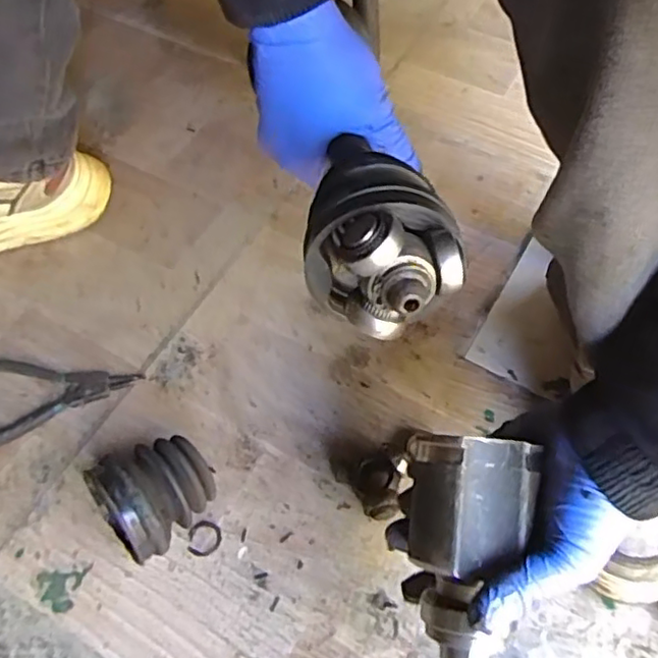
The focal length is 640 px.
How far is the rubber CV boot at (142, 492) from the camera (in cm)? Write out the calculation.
Edge pixels: (108, 523), (202, 455)
True size ≈ 9.0 cm
Size in the image = sqrt((202 - 108)^2 + (523 - 455)^2) = 116 px
Distance from the camera = focal length * true size / size in the image = 640 * 9.0 / 116 = 49.7 cm
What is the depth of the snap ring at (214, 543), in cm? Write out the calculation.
Edge pixels: (204, 519), (204, 557)
True size ≈ 3.1 cm
Size in the image = 557 - 519 = 38 px
Distance from the camera = focal length * true size / size in the image = 640 * 3.1 / 38 = 52.2 cm
